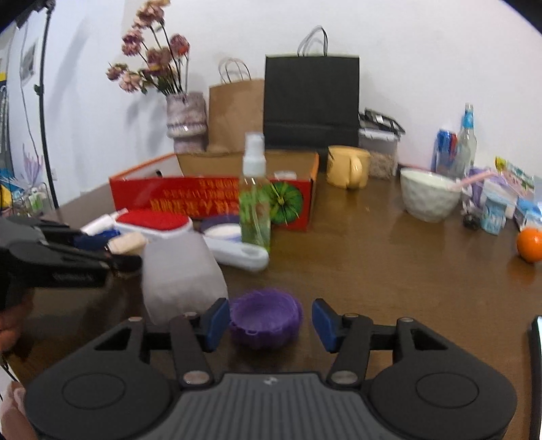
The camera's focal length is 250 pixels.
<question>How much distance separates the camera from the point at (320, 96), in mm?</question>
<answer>approx. 554 mm</answer>
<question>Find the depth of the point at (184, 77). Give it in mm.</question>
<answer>approx. 710 mm</answer>
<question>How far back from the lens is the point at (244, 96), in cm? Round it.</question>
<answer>approx. 65 cm</answer>
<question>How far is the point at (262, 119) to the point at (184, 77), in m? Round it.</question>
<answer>approx. 0.39 m</answer>
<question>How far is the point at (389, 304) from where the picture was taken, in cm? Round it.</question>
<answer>approx. 21 cm</answer>
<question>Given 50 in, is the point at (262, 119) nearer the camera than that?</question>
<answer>yes</answer>
